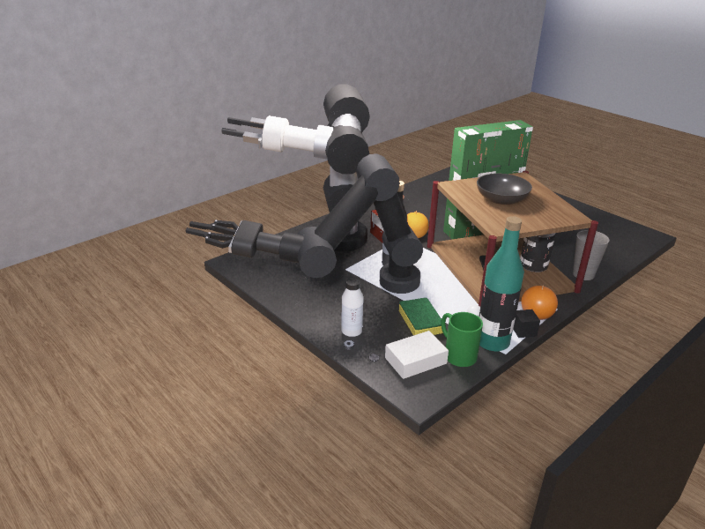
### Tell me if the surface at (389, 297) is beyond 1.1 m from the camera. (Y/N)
Y

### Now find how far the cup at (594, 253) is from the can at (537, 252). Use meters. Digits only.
0.14

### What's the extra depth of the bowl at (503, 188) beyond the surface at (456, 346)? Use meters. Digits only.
0.30

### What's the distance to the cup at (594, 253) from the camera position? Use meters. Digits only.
1.53

